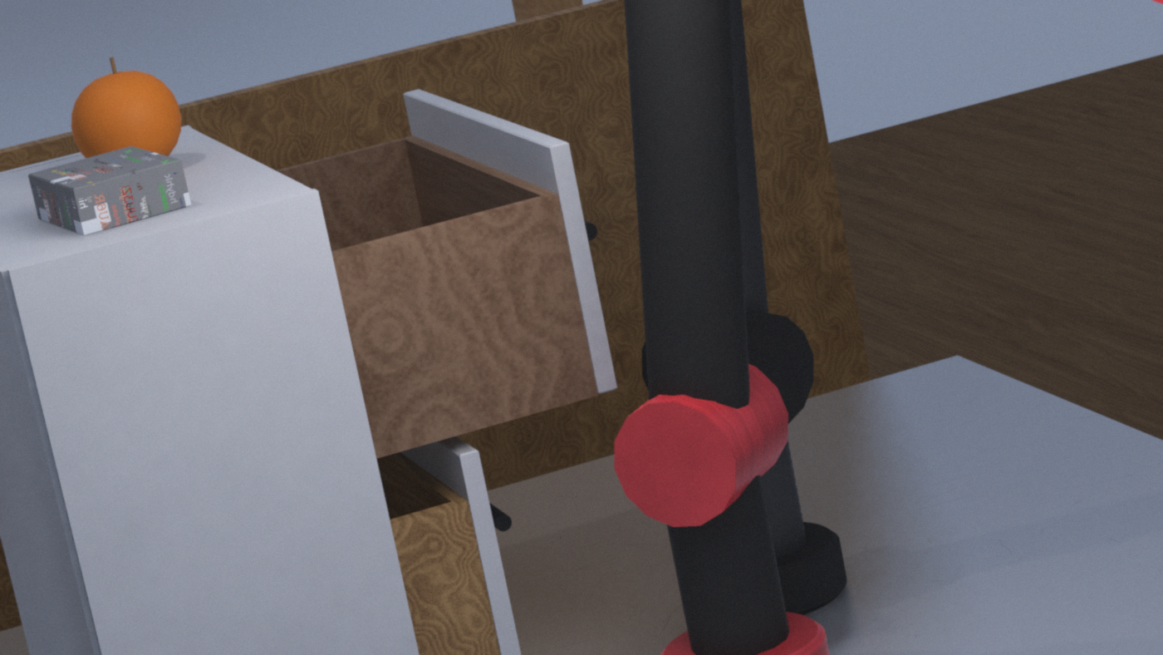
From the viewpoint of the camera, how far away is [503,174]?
2.059m

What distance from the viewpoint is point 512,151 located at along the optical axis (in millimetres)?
2034

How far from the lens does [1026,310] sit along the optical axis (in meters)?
5.509

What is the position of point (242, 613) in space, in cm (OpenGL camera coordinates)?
(-19.6, -16.6, -193.1)

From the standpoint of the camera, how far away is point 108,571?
190.0 centimetres

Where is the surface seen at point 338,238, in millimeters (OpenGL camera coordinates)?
(-163, 60, -2235)

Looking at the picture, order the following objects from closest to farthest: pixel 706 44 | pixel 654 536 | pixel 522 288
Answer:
pixel 706 44 → pixel 522 288 → pixel 654 536

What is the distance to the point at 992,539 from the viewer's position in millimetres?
2149

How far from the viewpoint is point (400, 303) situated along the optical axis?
6.391 feet

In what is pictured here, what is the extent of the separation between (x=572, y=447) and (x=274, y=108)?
37.8 cm

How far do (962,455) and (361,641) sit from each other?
551mm

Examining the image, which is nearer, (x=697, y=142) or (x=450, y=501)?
(x=697, y=142)

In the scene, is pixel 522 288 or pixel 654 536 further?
pixel 654 536

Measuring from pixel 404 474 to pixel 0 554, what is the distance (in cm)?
61.0

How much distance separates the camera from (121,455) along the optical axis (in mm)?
1891

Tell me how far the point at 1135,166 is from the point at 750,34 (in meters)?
3.754

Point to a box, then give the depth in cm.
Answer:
(110,190), 191.2 cm

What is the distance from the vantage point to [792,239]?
2757 mm
